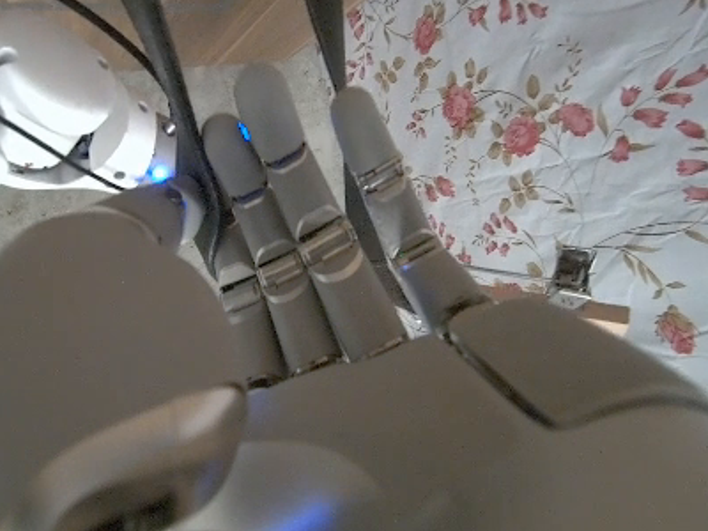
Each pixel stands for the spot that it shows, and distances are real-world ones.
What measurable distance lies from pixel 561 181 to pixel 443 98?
209mm

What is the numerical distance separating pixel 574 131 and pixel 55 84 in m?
0.555

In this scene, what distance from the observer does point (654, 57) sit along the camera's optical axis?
47.5 centimetres

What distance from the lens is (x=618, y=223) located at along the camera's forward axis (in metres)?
0.539

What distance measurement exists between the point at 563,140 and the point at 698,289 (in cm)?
20.1

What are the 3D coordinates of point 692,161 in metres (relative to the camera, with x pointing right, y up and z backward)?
(0.329, 0.096, -0.478)

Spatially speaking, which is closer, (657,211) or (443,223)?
(657,211)

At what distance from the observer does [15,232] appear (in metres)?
0.541

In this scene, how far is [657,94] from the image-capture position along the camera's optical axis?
0.482 metres

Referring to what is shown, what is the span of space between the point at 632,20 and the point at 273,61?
0.611m

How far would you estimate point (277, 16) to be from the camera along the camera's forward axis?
0.632 m

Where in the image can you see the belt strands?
(154,39)

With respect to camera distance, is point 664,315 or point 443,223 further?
point 443,223

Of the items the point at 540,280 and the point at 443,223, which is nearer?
the point at 540,280

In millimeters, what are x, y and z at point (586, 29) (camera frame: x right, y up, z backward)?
(251, 244, -508)

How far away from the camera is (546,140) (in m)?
0.572

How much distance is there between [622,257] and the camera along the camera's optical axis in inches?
21.49

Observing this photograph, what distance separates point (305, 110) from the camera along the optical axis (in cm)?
90.7
